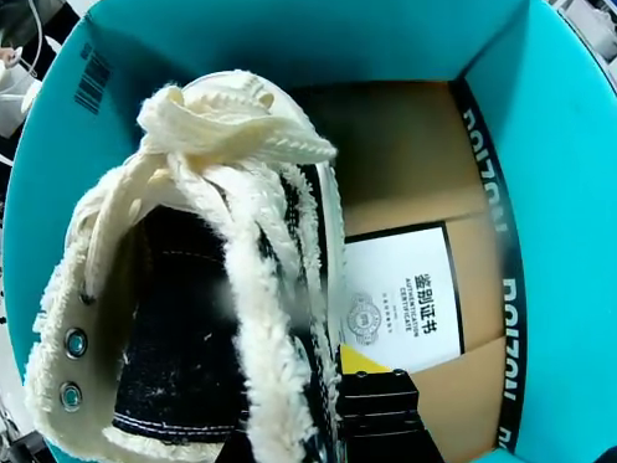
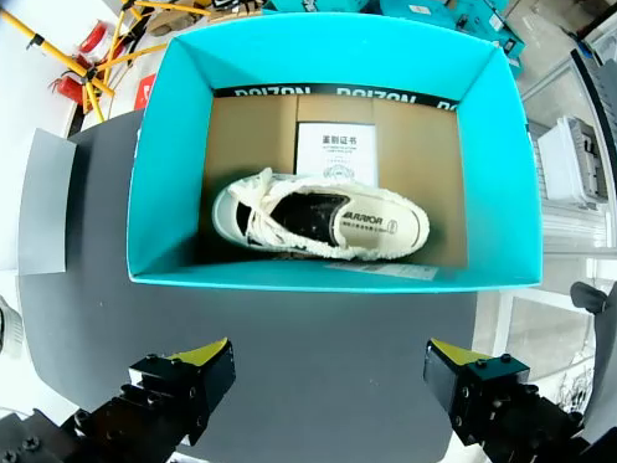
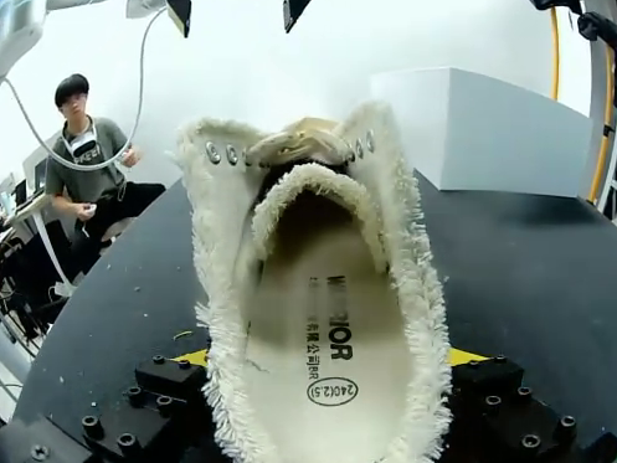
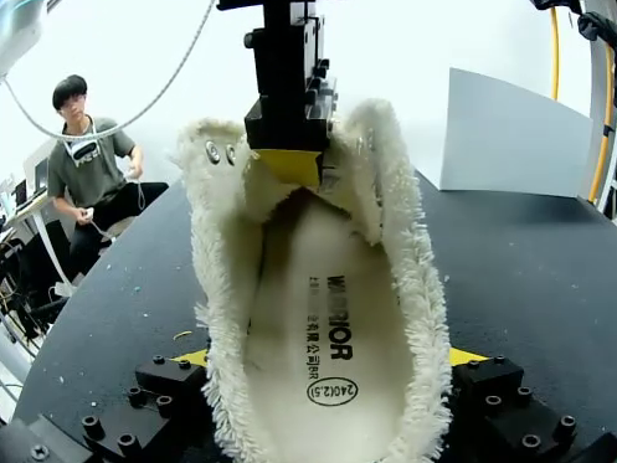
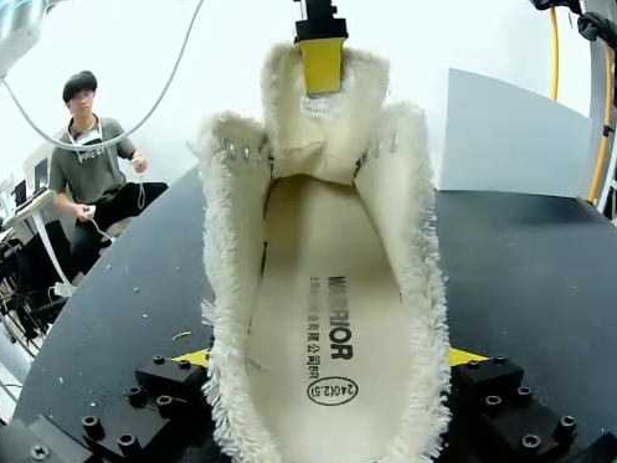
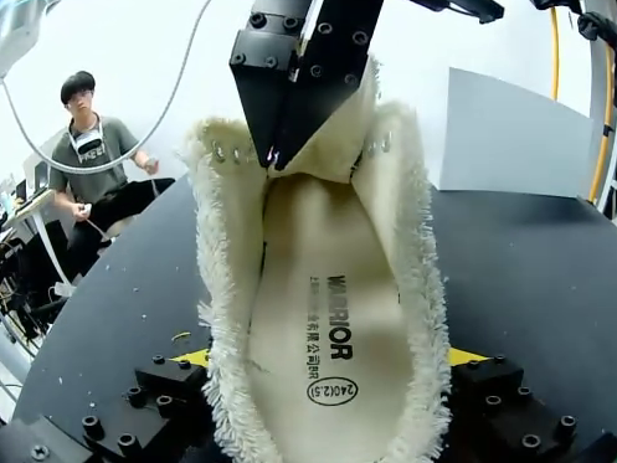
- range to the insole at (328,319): 4.1 inches
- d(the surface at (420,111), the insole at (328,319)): 11.8 inches
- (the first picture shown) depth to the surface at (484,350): 6.8 inches
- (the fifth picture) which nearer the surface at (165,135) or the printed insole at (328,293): the printed insole at (328,293)
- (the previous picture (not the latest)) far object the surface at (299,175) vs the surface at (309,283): the surface at (299,175)
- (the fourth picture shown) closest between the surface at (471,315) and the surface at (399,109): the surface at (471,315)
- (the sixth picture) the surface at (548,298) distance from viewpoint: 4.5 inches
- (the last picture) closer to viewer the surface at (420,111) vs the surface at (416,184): the surface at (416,184)
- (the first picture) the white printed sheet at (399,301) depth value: 7.3 inches
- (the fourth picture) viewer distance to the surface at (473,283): 5.5 inches
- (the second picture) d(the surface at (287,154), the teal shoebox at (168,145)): 6.5 inches
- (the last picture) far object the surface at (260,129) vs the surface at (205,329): the surface at (205,329)
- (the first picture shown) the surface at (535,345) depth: 5.2 inches
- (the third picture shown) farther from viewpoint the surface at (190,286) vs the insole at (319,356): the surface at (190,286)
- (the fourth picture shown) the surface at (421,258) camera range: 2.9 inches
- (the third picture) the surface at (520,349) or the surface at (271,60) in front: the surface at (520,349)
